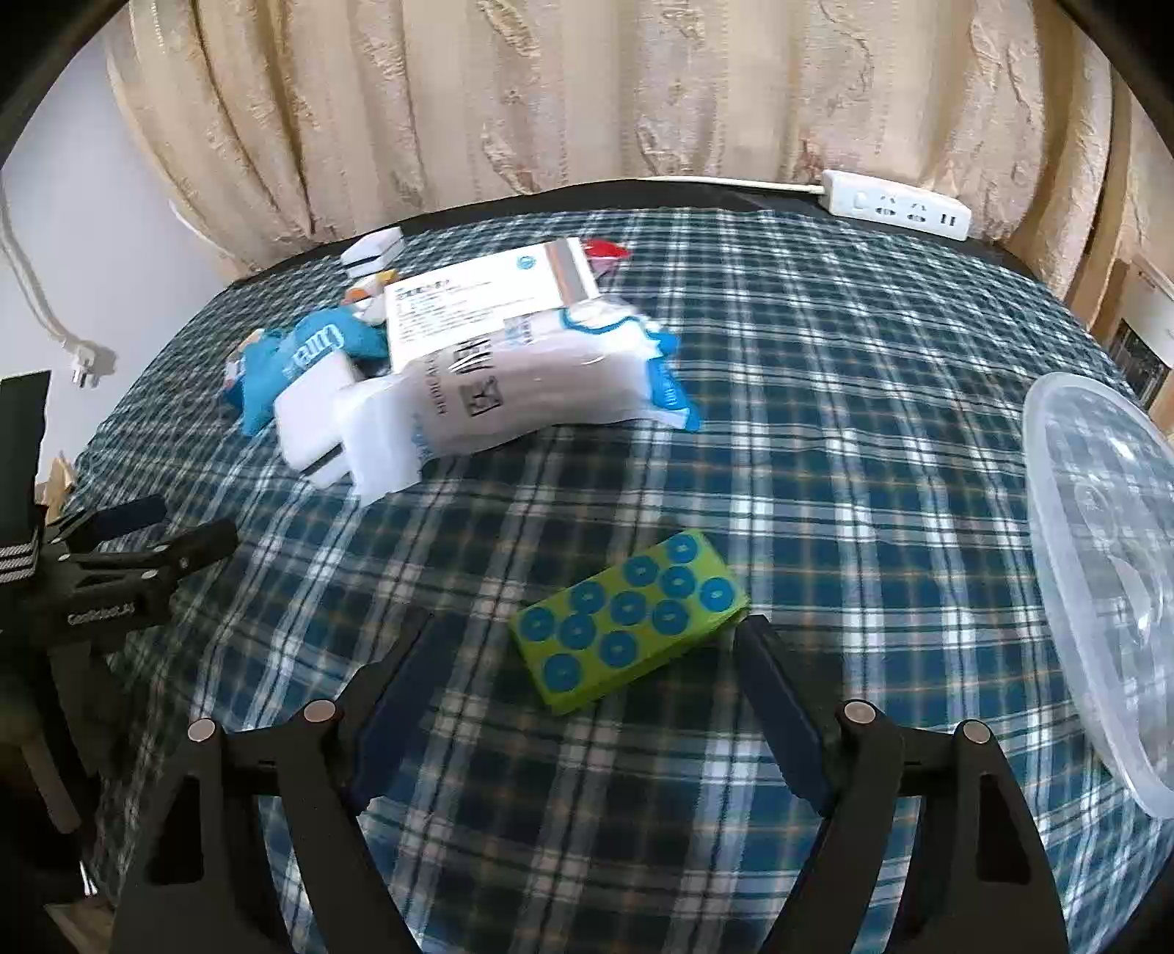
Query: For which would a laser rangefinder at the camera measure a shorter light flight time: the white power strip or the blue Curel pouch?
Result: the blue Curel pouch
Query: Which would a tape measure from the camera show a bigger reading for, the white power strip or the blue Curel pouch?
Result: the white power strip
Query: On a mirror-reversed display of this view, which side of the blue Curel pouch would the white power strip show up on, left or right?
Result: left
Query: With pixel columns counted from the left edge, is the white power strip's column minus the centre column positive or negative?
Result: positive
